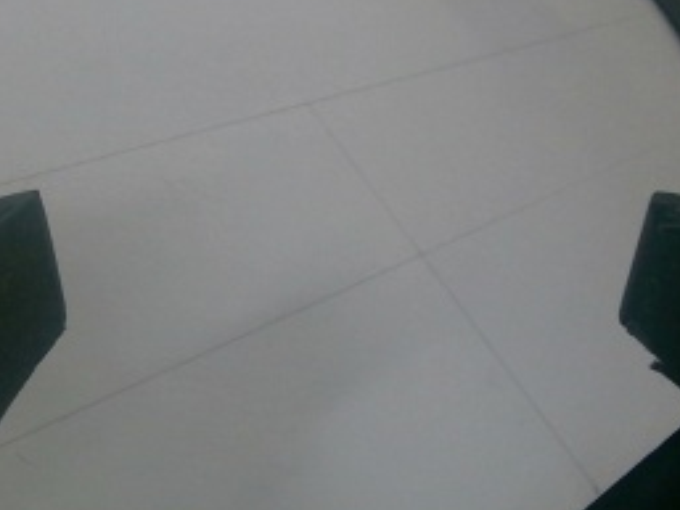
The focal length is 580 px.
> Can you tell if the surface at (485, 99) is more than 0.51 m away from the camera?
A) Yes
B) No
B
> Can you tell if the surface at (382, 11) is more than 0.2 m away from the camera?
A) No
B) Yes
B
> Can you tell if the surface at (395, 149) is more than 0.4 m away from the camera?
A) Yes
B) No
B
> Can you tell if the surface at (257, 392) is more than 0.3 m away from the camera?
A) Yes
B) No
B
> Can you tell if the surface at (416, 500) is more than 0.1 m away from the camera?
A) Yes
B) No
A
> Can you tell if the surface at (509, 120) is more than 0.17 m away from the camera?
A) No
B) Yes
B
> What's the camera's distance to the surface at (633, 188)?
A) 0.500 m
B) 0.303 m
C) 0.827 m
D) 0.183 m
B
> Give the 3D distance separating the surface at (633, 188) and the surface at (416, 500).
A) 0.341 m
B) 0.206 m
B
